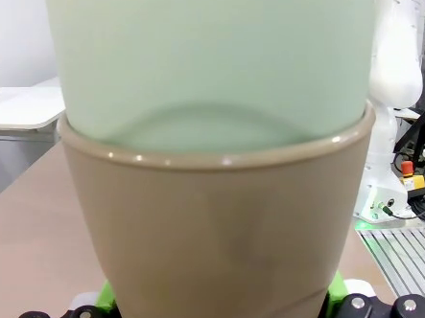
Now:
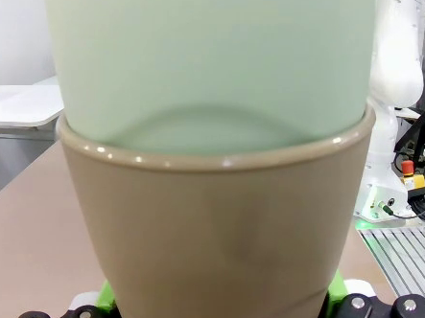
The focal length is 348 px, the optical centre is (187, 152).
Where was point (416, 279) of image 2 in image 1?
[416, 279]
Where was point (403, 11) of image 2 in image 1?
[402, 11]
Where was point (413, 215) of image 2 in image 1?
[412, 216]
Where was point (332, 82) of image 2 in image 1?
[328, 89]
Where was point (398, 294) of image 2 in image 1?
[398, 294]
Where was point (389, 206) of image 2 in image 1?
[388, 207]
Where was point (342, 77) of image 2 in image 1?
[338, 83]
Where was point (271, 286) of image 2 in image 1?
[269, 288]
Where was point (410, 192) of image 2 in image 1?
[409, 192]
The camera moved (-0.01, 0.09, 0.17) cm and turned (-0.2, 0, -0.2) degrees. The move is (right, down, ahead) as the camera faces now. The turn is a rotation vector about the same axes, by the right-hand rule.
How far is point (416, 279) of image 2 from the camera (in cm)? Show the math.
In image 1: (416, 279)
Lens distortion: too large to triangulate
Depth ~ 57.3 cm
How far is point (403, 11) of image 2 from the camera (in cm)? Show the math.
In image 1: (402, 11)
Lens distortion: too large to triangulate
Depth ~ 59.0 cm
